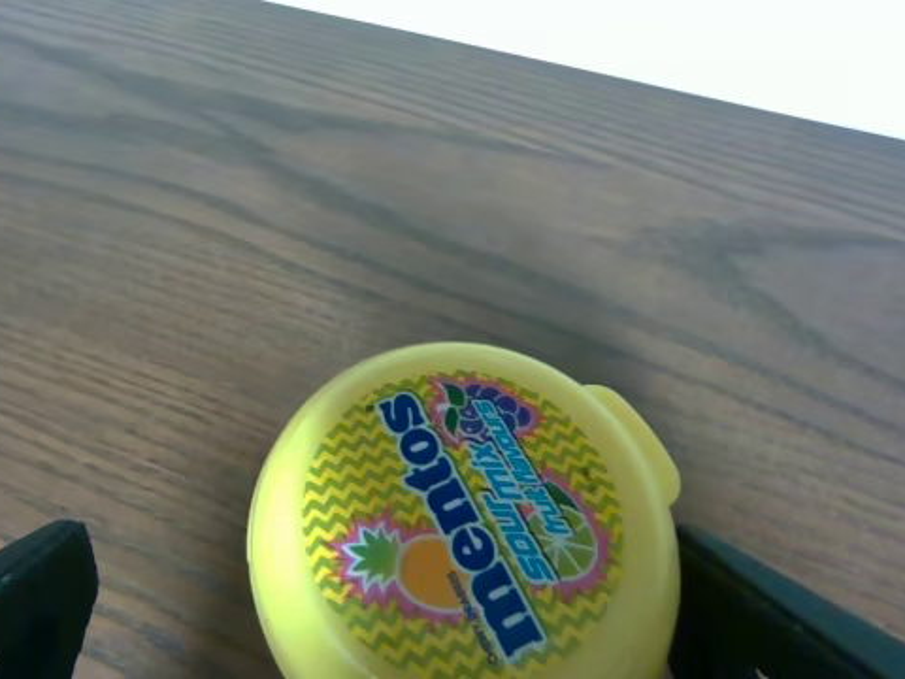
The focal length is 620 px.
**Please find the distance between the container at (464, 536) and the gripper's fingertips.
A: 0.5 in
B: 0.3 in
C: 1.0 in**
C

